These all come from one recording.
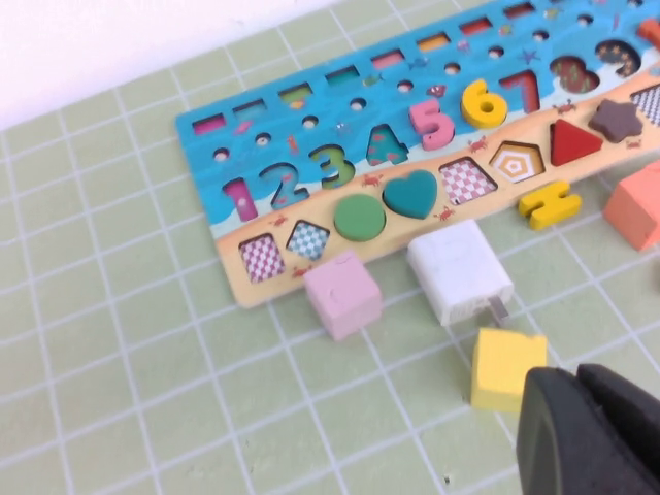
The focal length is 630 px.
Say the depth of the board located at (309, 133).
approx. 47.2 centimeters
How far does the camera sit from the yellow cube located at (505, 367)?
approx. 33.6 centimeters
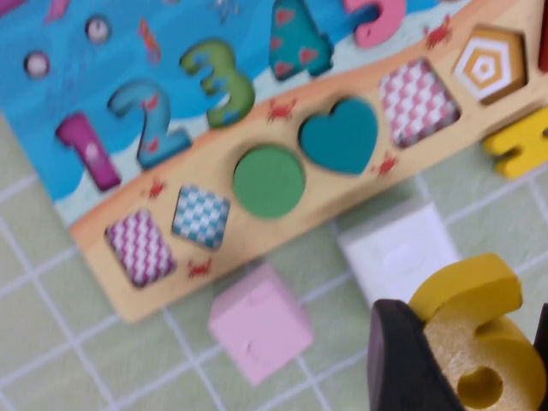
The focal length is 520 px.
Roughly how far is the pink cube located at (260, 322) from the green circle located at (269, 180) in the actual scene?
approx. 6.7 centimeters
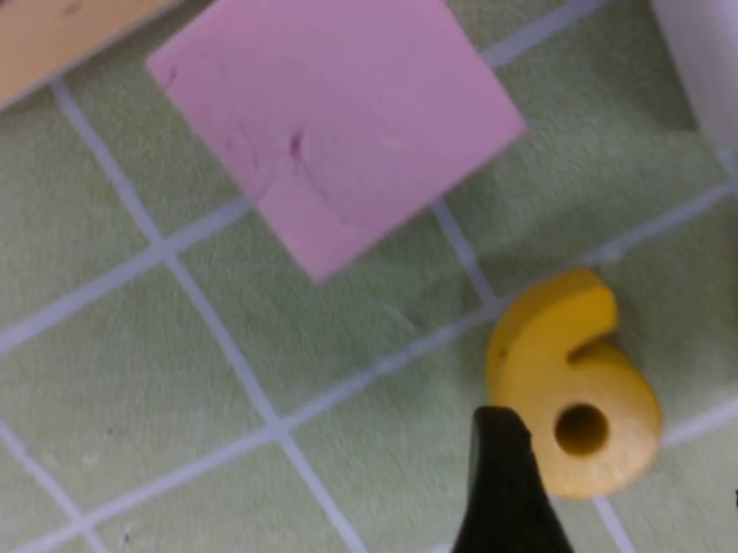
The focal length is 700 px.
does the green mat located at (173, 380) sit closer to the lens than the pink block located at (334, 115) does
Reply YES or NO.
NO
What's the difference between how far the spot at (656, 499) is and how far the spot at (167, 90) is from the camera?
approx. 5.2 centimeters
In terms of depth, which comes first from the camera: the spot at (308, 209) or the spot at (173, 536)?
the spot at (308, 209)
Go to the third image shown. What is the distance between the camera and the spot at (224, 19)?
approx. 9.1 centimeters
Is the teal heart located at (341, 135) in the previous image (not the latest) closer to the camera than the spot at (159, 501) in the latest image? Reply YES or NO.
NO
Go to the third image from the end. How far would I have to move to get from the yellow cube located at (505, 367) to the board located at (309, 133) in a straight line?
approx. 23.1 centimeters
